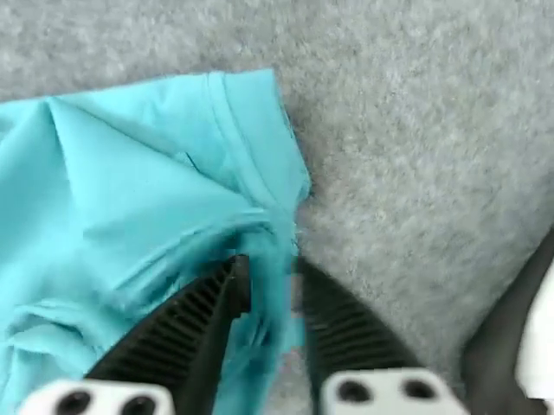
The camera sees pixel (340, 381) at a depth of 74 millimetres.
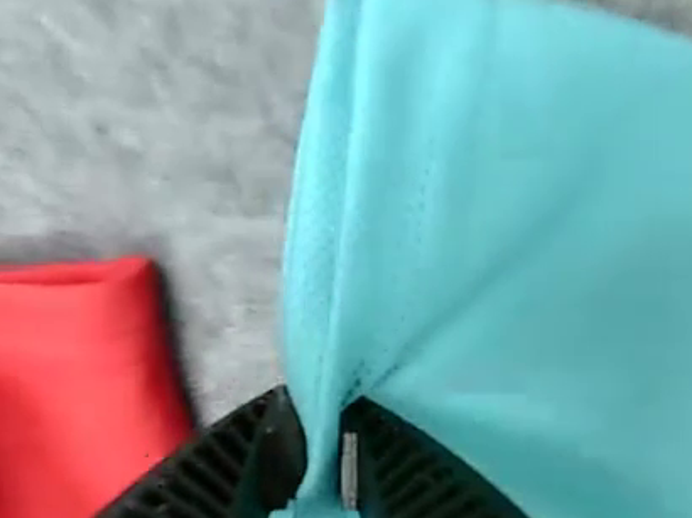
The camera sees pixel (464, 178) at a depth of 131 millimetres.
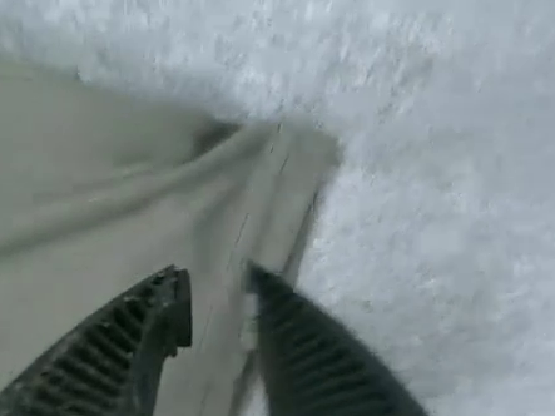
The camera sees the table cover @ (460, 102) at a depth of 191 millimetres.
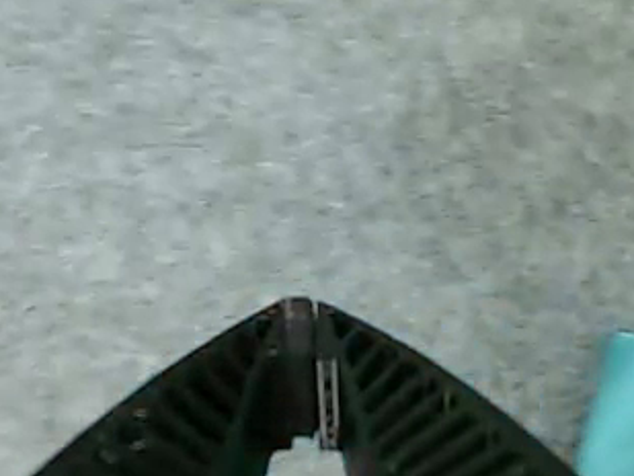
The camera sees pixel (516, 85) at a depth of 245 millimetres.
